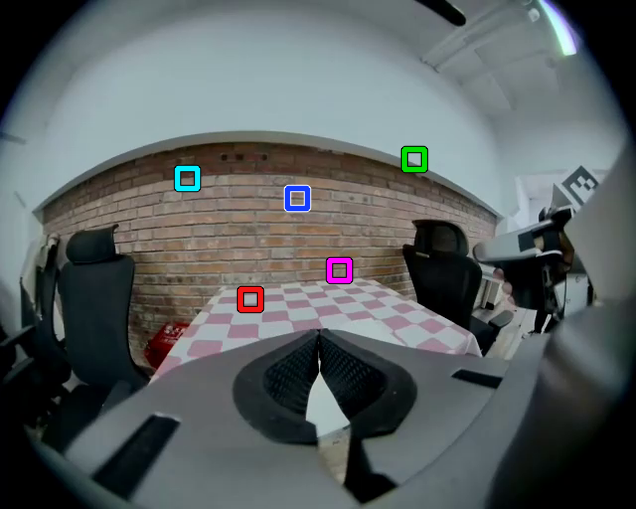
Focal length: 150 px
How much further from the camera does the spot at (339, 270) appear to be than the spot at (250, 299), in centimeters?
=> about 25.4 cm
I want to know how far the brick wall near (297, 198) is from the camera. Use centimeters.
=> about 68.6 cm
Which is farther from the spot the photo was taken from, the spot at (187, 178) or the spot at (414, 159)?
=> the spot at (414, 159)
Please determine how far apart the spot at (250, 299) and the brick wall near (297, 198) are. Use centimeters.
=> about 49.6 cm
